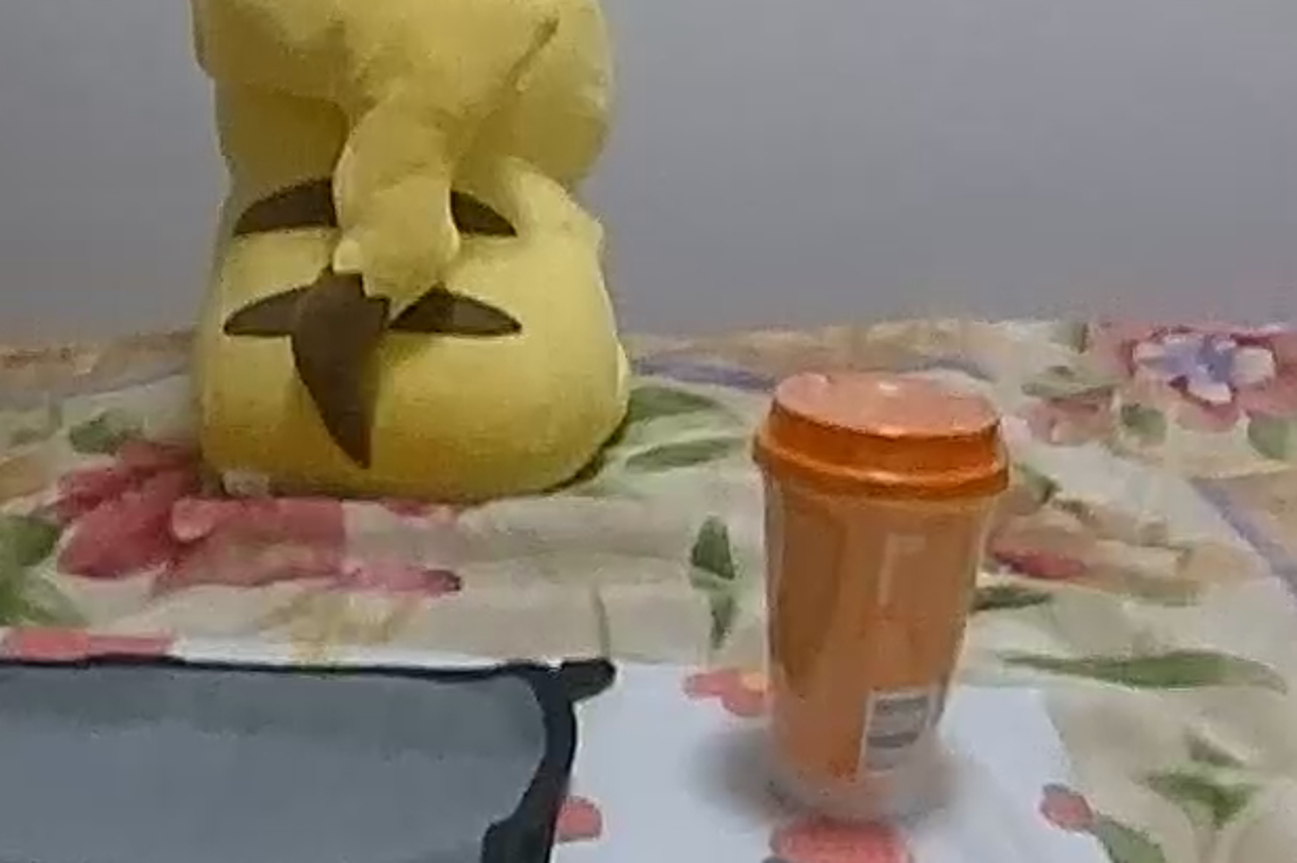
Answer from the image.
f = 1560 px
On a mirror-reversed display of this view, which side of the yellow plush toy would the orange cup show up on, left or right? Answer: left
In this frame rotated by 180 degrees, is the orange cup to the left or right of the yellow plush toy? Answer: left
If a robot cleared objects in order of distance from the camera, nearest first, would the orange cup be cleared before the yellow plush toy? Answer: yes
